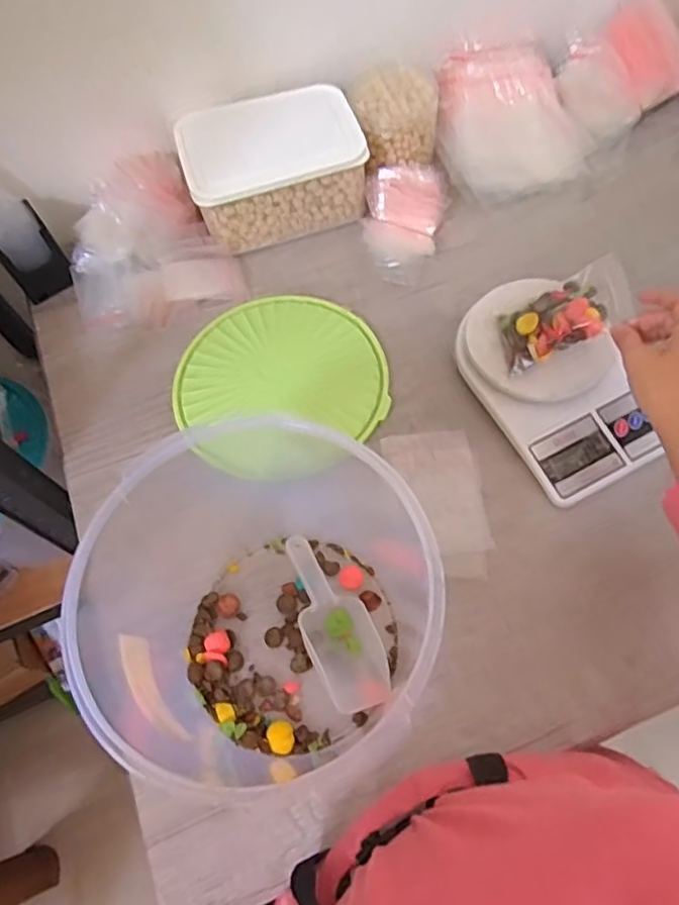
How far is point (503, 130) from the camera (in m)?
0.67
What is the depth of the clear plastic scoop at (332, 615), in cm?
47.8
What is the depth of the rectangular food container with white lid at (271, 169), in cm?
65.0
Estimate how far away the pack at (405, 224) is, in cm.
64.2
